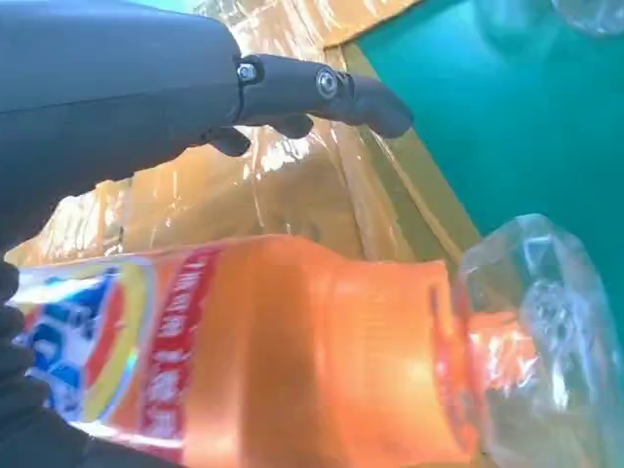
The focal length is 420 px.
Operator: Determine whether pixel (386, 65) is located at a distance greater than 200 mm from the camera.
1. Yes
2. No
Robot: 1. Yes
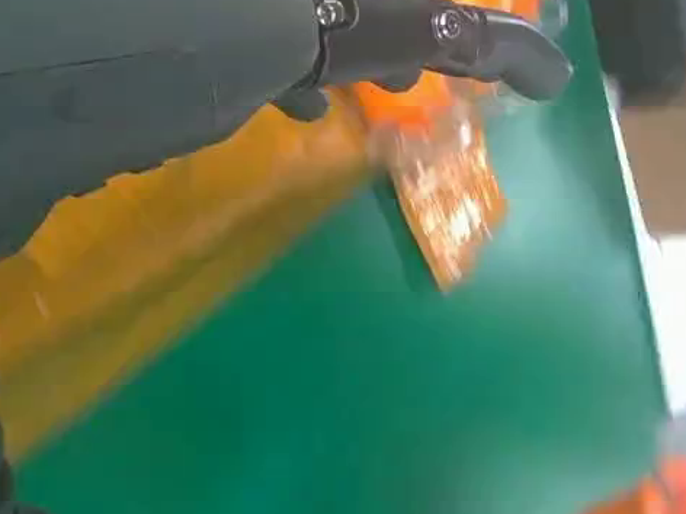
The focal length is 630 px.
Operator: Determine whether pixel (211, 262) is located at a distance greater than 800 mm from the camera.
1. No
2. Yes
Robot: 1. No
